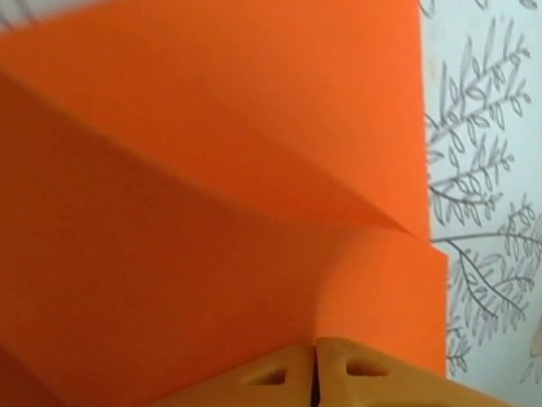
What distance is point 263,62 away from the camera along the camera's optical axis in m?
0.072

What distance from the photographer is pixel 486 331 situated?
0.467 ft

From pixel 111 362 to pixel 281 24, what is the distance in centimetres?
4.3

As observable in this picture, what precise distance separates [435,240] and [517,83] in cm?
3.6

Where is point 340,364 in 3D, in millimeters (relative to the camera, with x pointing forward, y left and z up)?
(84, -9, -21)

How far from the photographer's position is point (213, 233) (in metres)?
0.074

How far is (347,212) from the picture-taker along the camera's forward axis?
0.298ft

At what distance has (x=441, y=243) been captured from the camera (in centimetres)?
11.6

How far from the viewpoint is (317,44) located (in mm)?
77

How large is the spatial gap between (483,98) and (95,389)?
8.2 cm

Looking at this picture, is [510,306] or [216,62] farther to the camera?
[510,306]

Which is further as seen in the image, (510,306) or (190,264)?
(510,306)

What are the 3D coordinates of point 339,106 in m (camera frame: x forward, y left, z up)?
(0.083, -0.009, 0.013)

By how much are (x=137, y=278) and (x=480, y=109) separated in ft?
0.241

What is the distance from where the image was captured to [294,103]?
77mm

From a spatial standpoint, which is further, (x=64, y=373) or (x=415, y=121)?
(x=415, y=121)

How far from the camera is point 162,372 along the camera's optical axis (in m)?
0.076

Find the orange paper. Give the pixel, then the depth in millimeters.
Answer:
(123, 174), 63 millimeters
